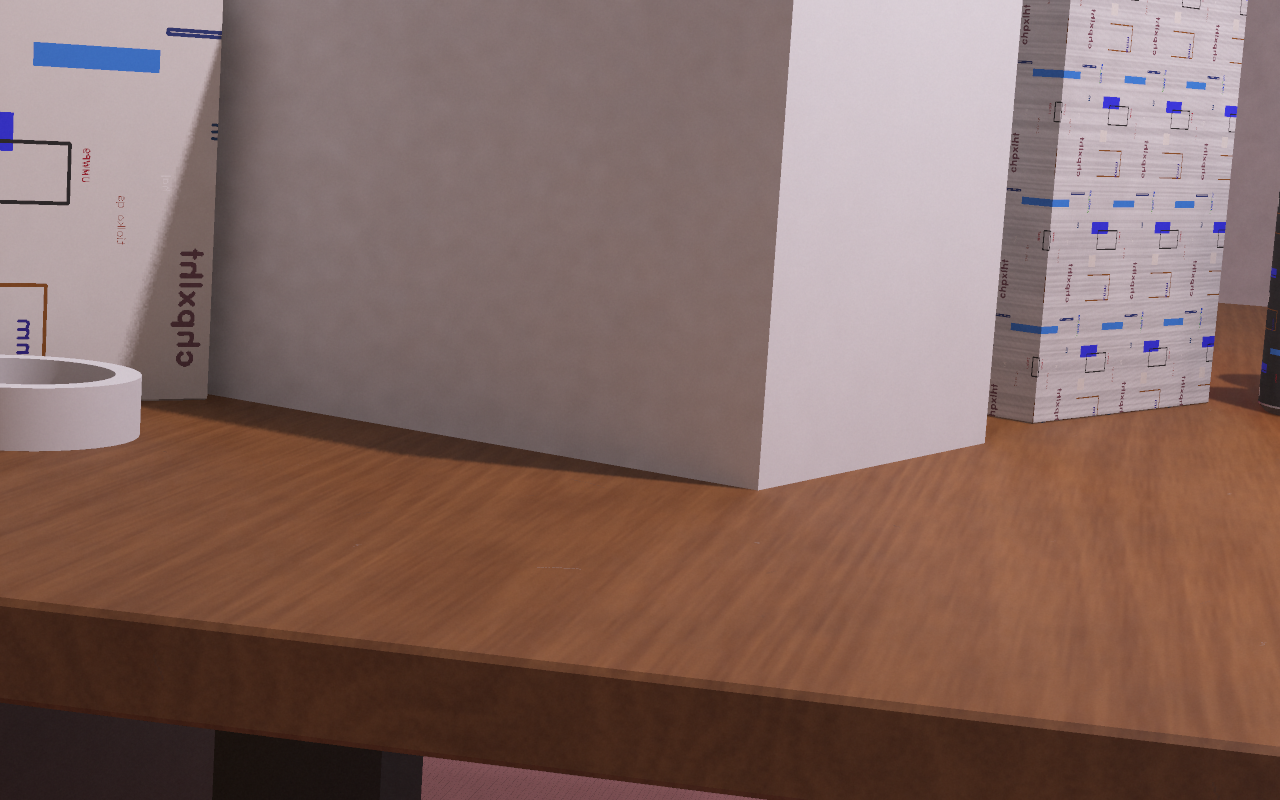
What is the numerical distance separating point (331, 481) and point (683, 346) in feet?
0.49

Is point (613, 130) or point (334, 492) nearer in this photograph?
point (334, 492)

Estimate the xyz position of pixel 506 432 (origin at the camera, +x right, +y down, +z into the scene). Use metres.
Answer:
(-0.055, 0.013, 0.966)

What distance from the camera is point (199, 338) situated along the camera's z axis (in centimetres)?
103.5

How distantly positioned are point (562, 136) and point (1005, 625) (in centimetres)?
33.0

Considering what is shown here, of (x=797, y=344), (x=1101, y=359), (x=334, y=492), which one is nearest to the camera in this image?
(x=334, y=492)

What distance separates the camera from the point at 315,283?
101.9cm

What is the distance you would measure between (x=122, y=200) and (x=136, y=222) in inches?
0.45

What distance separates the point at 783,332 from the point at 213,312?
0.956 feet

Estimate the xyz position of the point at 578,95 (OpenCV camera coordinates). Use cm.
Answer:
(-2.5, -12.2, 93.3)

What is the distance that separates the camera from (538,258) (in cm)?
95.0

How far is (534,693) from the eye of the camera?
61.6cm

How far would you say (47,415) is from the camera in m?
0.88

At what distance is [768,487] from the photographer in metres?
0.91

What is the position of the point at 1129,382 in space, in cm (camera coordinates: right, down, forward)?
(25.2, -0.9, 120.2)

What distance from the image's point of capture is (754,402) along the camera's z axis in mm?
898

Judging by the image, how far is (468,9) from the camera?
961 millimetres

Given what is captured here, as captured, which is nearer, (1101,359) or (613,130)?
(613,130)

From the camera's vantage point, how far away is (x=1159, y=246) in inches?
47.47

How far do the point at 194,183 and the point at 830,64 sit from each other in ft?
0.97

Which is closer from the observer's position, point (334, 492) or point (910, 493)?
point (334, 492)

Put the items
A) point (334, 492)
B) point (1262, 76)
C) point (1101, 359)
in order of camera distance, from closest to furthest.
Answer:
point (334, 492) → point (1101, 359) → point (1262, 76)

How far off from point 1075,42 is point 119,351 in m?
0.47
